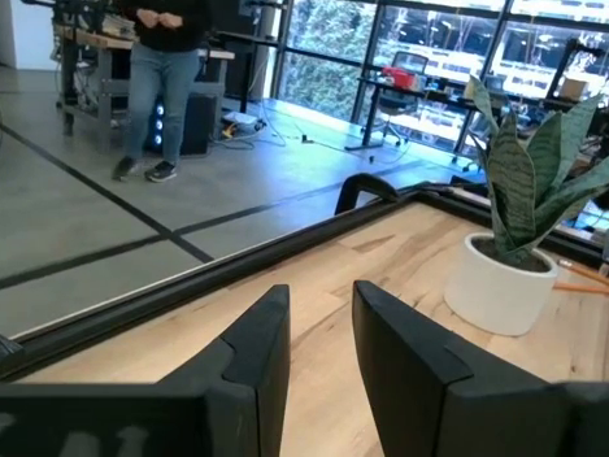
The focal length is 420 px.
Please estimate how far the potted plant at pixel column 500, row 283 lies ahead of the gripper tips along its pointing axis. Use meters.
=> 0.281 meters
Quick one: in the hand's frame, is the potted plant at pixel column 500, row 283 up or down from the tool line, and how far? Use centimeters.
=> down 14.1 centimeters
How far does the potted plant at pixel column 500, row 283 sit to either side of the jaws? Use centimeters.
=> right 20.9 centimeters
